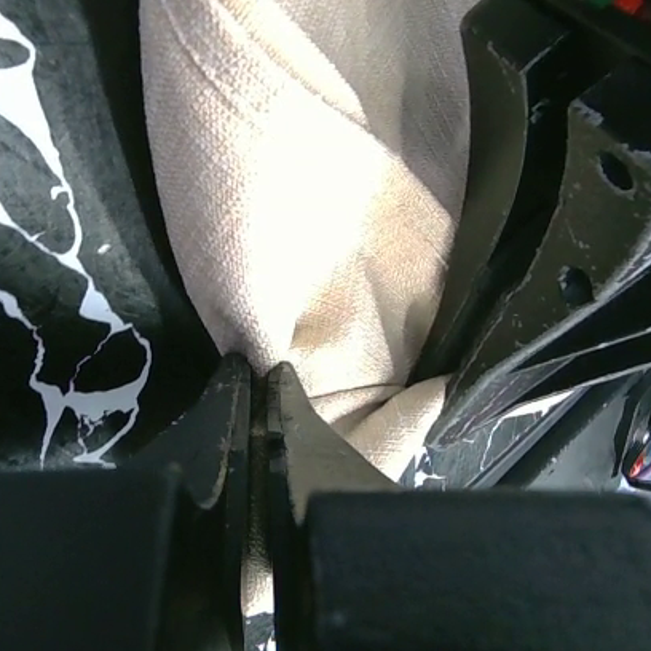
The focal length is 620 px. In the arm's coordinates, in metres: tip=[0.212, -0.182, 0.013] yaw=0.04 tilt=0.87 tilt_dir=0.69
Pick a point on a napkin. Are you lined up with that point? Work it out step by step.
Napkin: at (286, 160)
Spot straight below the gripper: (243, 362)
Offset right in the image ≈ -0.002 m
Offset up in the image ≈ 0.052 m
Image right, in the arm's axes = (cos(yaw), sin(yaw)) = (cos(0.04), sin(0.04)) = (0.999, 0.040)
Image up, in the arm's axes = (-sin(yaw), cos(yaw)) = (-0.040, 0.999)
Move = offset right × image right + offset up × image up = -0.002 × (0.999, 0.040) + 0.052 × (-0.040, 0.999) = (-0.004, 0.052) m
Goal = tip + move = (0.212, -0.182) + (-0.004, 0.052) = (0.208, -0.130) m
Length of the move = √((-0.004)² + 0.052²) = 0.052 m
Lined up (within 0.02 m)? 0.052 ≥ 0.02, so no
